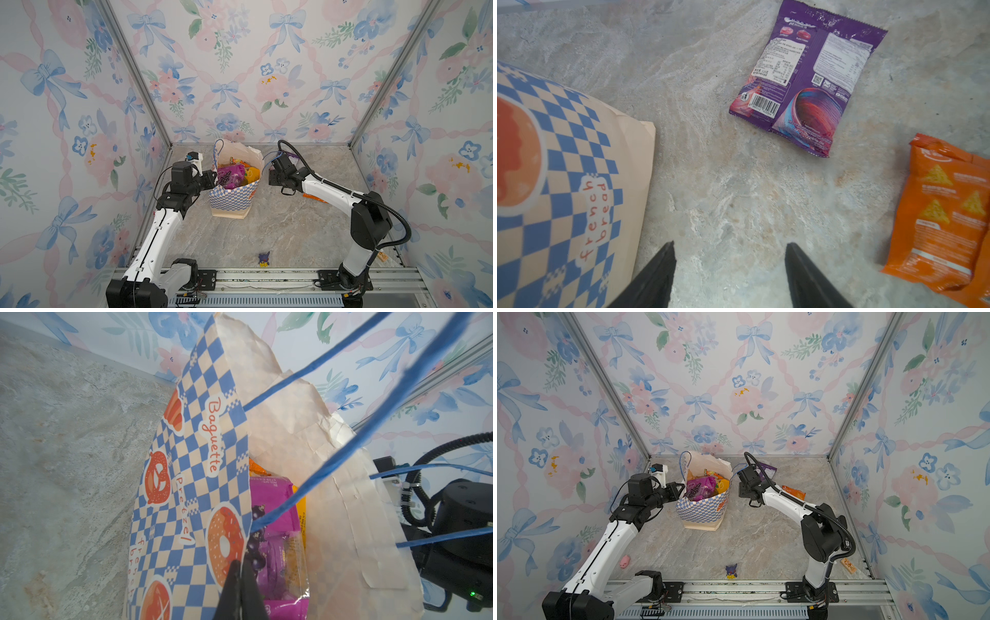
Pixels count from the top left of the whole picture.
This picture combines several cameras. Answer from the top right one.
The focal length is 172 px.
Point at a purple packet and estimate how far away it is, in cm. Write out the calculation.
Position in the image: (806, 80)
Edges: (778, 133), (834, 14)
Span in the image = √((834 - 778)² + (133 - 14)²) = 132 px
Real span ≈ 17.0 cm
Depth = focal length × real span / span in the image = 172 × 17.0 / 132 = 22.2 cm
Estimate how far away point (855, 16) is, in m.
0.25
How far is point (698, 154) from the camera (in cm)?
23.8
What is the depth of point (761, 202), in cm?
21.5
